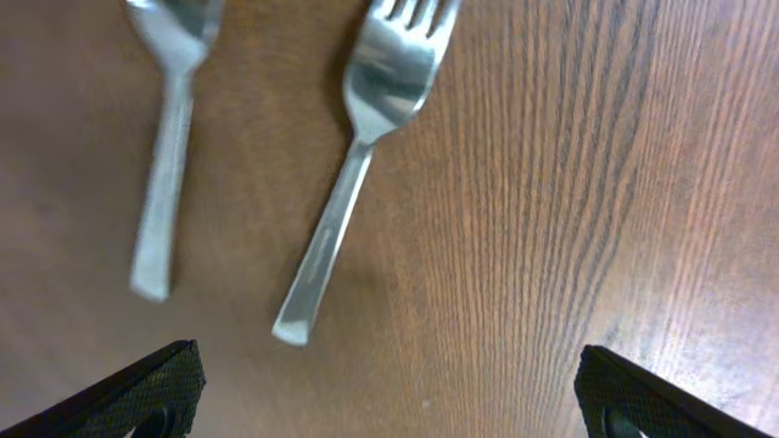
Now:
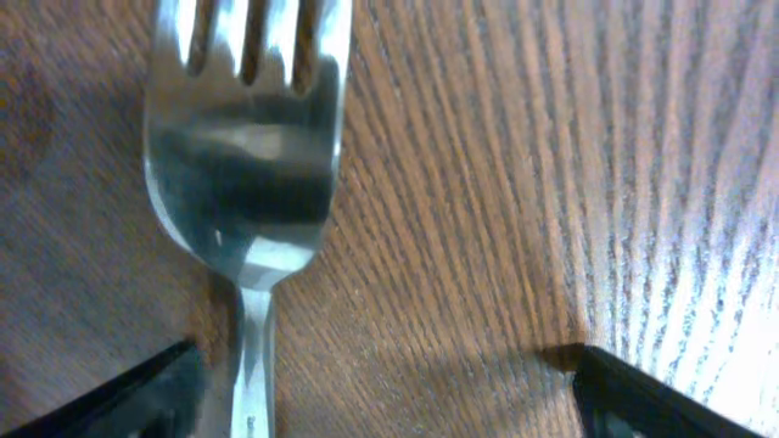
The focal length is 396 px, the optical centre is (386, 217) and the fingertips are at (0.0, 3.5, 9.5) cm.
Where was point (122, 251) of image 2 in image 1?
[296, 110]
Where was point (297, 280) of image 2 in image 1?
[384, 146]
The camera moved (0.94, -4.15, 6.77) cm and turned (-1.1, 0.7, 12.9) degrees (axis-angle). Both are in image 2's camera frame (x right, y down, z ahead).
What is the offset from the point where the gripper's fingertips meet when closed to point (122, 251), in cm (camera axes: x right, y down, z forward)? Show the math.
Same point in image 1: (296, 110)
Lens distortion: small
Corrected for the turn = (296, 110) rotated by (1.1, -0.7, -12.9) degrees = (268, 125)
Shift in x = 268 − 122 = 146 px
Pixels from centre = 268 − 386 = -118 px
Depth = (focal length × move right − pixels from centre × move ahead) ÷ shift = (396 × 0.94 − (-118) × 6.77) ÷ 146 = (372.24 − (-798.86)) ÷ 146 = 1171.1 ÷ 146 = 8.0 cm
Right of the camera = (x − centre x) × depth ÷ focal length = (122 − 386) × 8.0 ÷ 396 = -5.3 cm
Down from the camera = (y − centre y) × depth ÷ focal length = (251 − 217) × 8.0 ÷ 396 = 0.7 cm
Offset = (right, down, depth) − fingertips = (-5.3, 0.7, 8.0) − (0.0, 3.5, 9.5) = (-5.3, -2.8, -1.5) cm
Between the fingers? no
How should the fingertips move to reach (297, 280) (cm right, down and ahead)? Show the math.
Same point in image 1: (384, 146)
Lens distortion: small
Corrected for the turn = (384, 146) rotated by (1.1, -0.7, -12.9) degrees = (362, 141)
Shift in y = 141 − 280 = -139 px
Pixels from centre = 141 − 217 = -76 px
Depth = (focal length × move down − pixels from centre × move ahead) ÷ shift = (396 × (-4.15) − (-76) × 6.77) ÷ (-139) = (-1643.4 − (-514.52)) ÷ (-139) = -1128.88 ÷ (-139) = 8.1 cm
Right of the camera = (x − centre x) × depth ÷ focal length = (297 − 386) × 8.1 ÷ 396 = -1.8 cm
Down from the camera = (y − centre y) × depth ÷ focal length = (280 − 217) × 8.1 ÷ 396 = 1.3 cm
Offset = (right, down, depth) − fingertips = (-1.8, 1.3, 8.1) − (0.0, 3.5, 9.5) = (-1.8, -2.2, -1.4) cm
Between the fingers? no
